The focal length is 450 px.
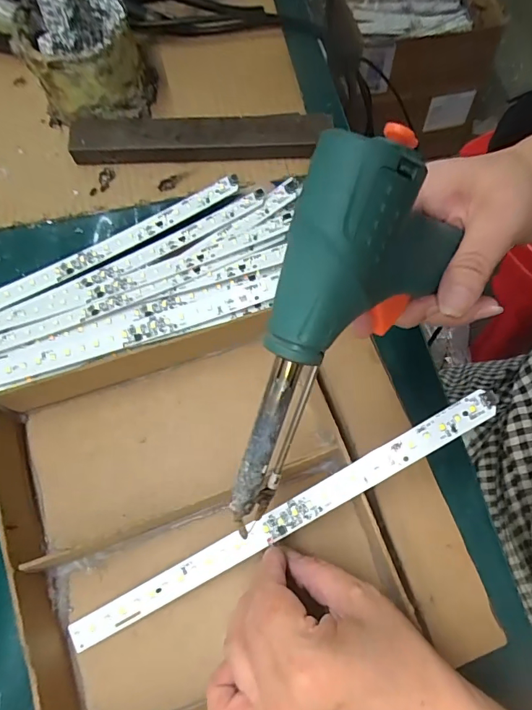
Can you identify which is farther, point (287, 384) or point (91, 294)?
point (91, 294)

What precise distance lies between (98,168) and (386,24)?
1041 millimetres

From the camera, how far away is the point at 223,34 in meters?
0.461

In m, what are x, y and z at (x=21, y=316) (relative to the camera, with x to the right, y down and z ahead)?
(-0.171, -0.022, 0.353)

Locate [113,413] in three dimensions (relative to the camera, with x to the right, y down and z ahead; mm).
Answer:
(-103, 44, 325)

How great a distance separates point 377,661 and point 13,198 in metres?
0.413

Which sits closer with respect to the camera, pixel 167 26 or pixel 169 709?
pixel 169 709

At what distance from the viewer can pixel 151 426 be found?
31.9 centimetres

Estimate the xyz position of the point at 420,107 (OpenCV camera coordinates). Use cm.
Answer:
(39.2, -59.8, 117.9)

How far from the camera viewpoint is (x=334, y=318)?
18.4cm

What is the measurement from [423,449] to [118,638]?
21.5 centimetres

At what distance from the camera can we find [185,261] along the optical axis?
0.342m

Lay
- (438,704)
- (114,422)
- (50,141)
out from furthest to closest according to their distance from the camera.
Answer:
(50,141) → (114,422) → (438,704)

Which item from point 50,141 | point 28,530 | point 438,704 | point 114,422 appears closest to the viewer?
point 438,704

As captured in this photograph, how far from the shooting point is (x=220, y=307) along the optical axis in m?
0.321

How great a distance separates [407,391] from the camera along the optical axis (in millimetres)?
307

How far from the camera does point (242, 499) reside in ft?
0.703

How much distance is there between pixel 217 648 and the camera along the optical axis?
0.817 ft

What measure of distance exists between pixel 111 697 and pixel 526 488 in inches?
11.18

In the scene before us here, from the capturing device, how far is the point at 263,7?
462 millimetres

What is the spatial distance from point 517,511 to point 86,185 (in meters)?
0.410

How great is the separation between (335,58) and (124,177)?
30.3 centimetres

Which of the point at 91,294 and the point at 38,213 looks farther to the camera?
the point at 38,213
